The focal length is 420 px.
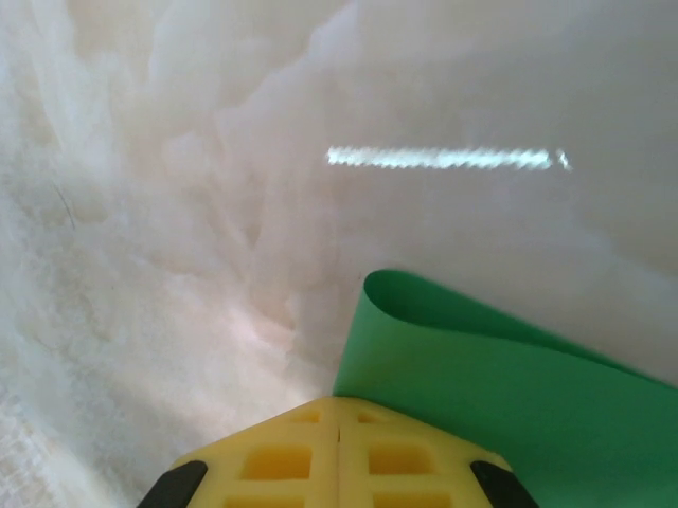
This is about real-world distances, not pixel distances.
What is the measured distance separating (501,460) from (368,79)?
0.06 metres

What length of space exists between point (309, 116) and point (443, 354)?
4.7cm

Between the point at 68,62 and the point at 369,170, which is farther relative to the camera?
the point at 68,62

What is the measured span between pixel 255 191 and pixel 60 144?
2.92 inches

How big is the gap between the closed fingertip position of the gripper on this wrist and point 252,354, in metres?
0.03

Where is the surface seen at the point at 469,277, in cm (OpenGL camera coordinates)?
(2.1, -0.3, -6.6)

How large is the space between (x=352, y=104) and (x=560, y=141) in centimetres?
3.1

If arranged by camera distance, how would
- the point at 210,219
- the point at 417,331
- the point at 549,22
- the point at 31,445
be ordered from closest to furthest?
the point at 549,22, the point at 417,331, the point at 210,219, the point at 31,445

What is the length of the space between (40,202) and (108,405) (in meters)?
0.08

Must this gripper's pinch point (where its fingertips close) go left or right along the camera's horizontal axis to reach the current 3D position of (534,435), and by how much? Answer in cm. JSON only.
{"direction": "right", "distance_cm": 3.2}

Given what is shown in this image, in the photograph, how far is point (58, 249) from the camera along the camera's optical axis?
14.0 cm

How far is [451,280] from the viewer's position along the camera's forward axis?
68mm

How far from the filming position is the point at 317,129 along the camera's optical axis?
72 millimetres

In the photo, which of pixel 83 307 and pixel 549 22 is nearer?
pixel 549 22

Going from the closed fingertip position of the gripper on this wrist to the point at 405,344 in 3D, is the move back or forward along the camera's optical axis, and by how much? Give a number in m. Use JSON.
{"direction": "back", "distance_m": 0.018}

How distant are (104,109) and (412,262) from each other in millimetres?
86

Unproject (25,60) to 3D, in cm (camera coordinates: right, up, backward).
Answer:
(-8.7, 5.5, -11.4)

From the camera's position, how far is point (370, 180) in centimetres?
7.0

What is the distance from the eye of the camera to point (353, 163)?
0.231 feet

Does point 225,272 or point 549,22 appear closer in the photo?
point 549,22

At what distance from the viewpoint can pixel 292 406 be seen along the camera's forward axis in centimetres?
10.1

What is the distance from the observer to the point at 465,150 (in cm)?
6.0

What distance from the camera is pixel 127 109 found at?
0.319 feet

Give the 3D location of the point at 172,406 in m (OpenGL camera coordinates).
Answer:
(-0.054, -0.048, -0.133)

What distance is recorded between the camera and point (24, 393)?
21.4cm

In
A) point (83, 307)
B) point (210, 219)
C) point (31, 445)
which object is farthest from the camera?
point (31, 445)

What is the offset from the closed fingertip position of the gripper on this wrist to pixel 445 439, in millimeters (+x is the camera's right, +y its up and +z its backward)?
(17, 5, 24)
